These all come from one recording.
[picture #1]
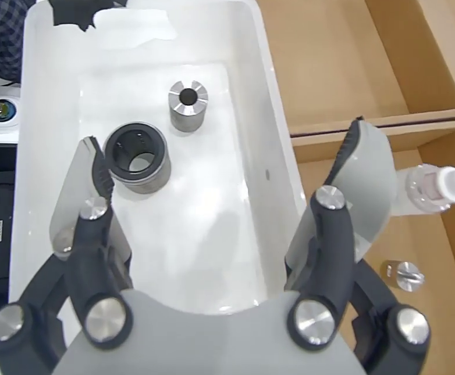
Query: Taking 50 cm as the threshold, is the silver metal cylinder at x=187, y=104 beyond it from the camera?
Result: no
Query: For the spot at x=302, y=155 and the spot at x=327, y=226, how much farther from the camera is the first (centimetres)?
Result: 19.2 cm behind.
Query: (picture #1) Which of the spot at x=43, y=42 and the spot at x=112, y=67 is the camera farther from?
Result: It would be the spot at x=112, y=67.
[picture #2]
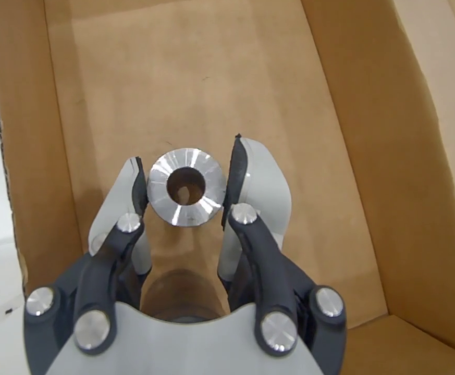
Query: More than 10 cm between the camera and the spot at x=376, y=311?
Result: yes
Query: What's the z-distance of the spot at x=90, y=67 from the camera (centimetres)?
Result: I'd estimate 15.9 cm.
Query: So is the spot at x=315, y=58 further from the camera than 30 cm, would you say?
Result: no
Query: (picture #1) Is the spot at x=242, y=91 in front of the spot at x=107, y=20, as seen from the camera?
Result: no
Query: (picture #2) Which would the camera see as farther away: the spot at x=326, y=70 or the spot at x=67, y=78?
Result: The spot at x=326, y=70 is deeper.
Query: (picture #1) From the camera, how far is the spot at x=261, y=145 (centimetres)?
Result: 25.5 cm from the camera.
